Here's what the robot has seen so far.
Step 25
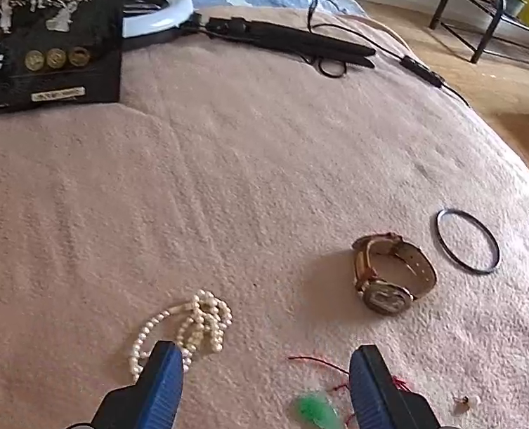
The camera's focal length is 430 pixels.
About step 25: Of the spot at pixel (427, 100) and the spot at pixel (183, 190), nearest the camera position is the spot at pixel (183, 190).
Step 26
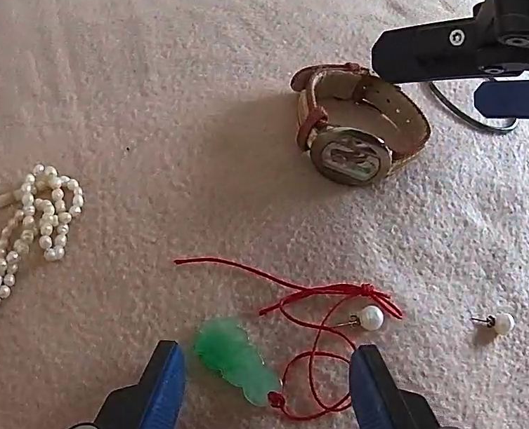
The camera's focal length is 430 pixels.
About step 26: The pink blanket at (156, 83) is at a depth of 18.6 cm.
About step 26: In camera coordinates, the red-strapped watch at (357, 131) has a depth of 16.3 cm.
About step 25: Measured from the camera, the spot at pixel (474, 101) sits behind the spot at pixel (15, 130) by 106.3 cm.
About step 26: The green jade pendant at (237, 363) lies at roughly 12.7 cm from the camera.
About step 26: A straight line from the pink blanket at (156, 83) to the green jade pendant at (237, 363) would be 12.7 cm long.
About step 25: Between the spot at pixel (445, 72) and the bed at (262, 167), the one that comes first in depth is the bed at (262, 167).
